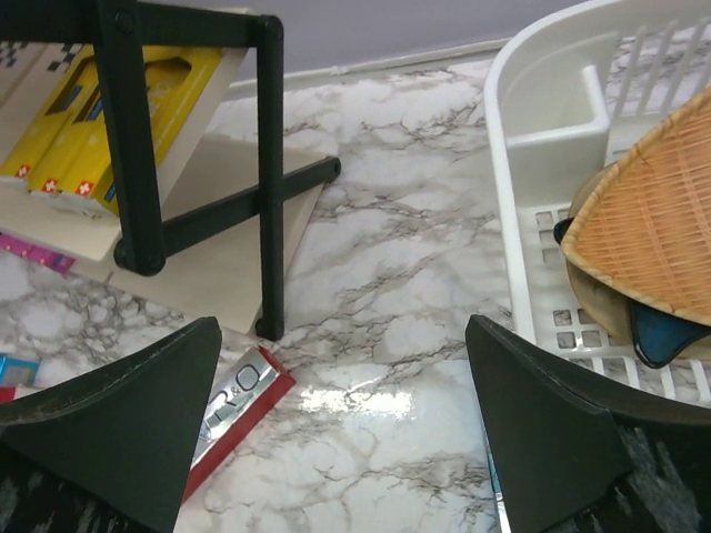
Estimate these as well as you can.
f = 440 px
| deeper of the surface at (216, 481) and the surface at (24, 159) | the surface at (216, 481) |
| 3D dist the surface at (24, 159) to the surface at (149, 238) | 12 centimetres |
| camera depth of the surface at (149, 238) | 30 centimetres |
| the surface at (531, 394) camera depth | 9 centimetres |
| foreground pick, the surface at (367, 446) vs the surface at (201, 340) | the surface at (201, 340) |
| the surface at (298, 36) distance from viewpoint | 61 centimetres |
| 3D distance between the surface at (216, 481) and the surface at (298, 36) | 57 centimetres |
